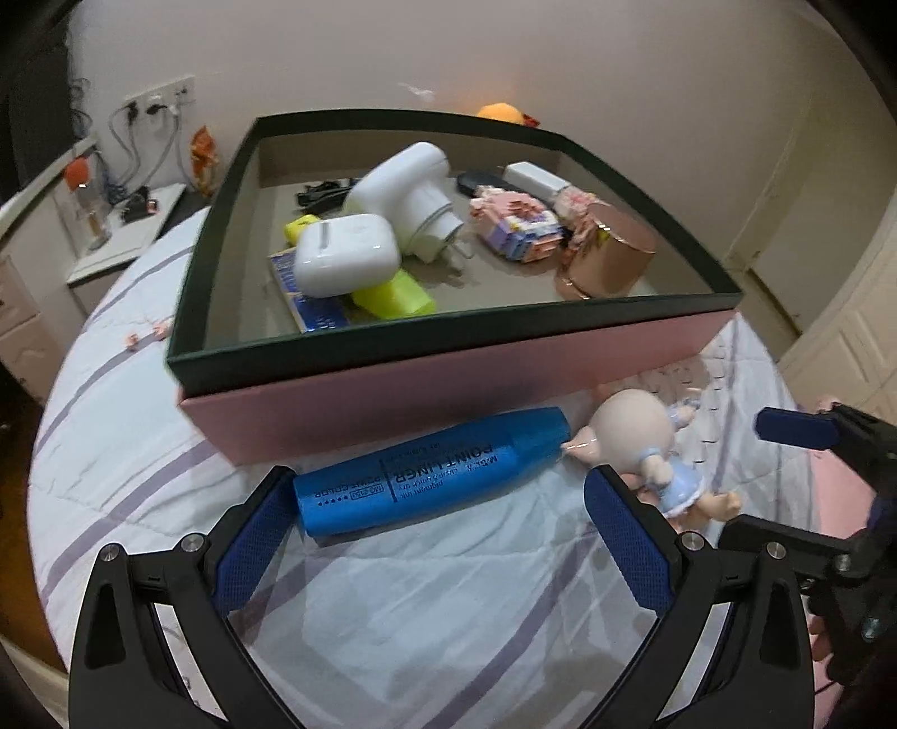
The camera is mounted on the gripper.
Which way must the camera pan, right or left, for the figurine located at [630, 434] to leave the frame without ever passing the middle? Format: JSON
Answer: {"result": "left"}
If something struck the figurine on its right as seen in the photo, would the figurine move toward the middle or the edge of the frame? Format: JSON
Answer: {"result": "the middle"}
